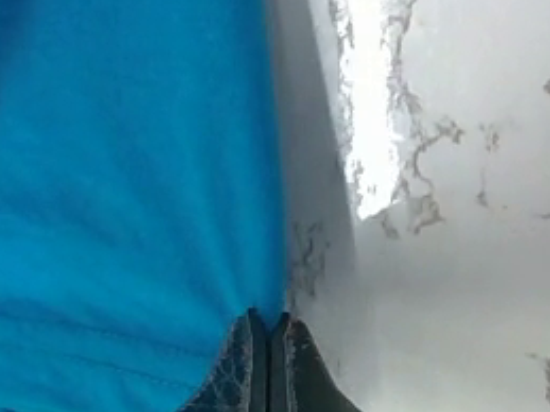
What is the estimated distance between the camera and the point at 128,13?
0.500 ft

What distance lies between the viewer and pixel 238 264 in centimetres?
15.6

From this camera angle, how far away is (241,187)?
5.96 inches

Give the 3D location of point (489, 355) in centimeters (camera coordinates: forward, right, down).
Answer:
(14.6, 3.8, 2.7)

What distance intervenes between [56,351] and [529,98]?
115 millimetres

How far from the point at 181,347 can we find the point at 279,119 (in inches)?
2.06

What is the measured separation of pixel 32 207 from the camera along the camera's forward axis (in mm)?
176

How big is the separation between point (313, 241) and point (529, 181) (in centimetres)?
4.1

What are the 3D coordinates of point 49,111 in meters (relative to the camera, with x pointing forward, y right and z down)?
(0.167, -0.045, -0.019)

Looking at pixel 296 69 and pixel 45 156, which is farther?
pixel 45 156

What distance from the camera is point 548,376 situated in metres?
0.142

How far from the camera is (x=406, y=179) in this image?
0.471ft

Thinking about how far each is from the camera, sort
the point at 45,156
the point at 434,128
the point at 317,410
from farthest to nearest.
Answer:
the point at 45,156
the point at 434,128
the point at 317,410

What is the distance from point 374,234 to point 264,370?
0.042 meters

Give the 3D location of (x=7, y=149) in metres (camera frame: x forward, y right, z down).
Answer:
(0.174, -0.056, -0.012)

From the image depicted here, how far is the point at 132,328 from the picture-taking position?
17.4 centimetres

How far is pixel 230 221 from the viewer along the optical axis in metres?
0.155

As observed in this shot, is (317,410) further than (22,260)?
No

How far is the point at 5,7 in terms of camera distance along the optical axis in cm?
16.1

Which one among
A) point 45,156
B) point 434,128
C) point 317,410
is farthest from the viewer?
point 45,156

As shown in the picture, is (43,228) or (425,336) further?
(43,228)

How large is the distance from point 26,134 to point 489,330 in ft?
0.325

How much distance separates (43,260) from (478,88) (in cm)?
9.9
